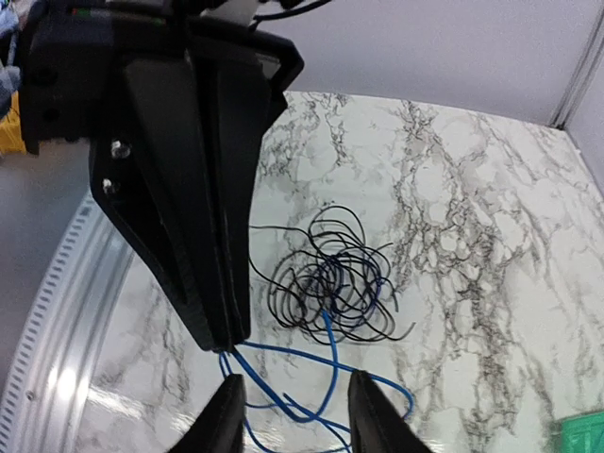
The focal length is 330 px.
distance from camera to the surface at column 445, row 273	32.6 centimeters
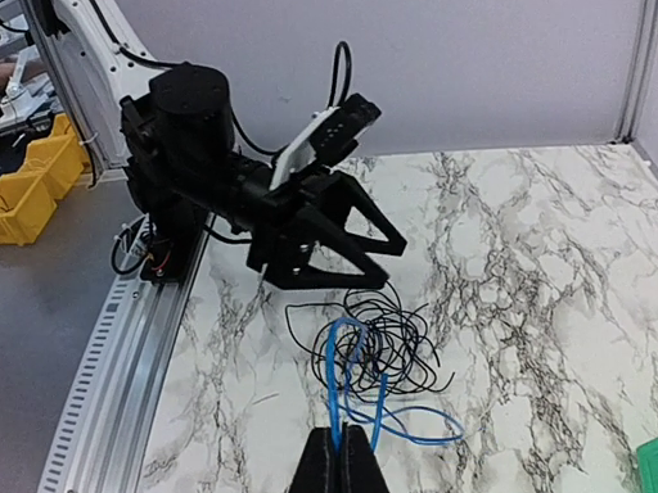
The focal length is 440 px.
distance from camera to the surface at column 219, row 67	67.8 centimeters
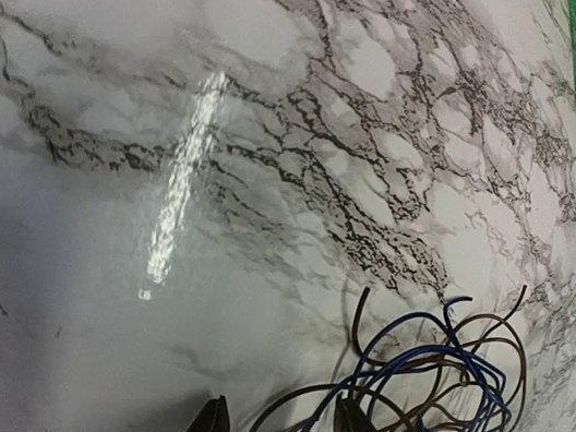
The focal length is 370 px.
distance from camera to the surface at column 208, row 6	8.9 centimeters
